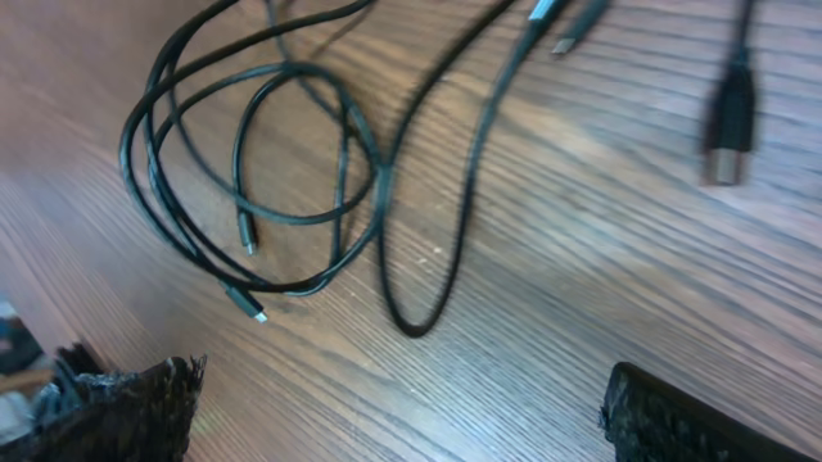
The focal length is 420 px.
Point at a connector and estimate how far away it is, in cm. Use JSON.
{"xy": [240, 297], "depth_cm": 25.6}
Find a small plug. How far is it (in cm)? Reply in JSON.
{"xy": [728, 140], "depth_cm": 15.5}
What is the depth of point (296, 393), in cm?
27.5
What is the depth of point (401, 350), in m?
0.233
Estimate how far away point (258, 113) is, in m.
0.275
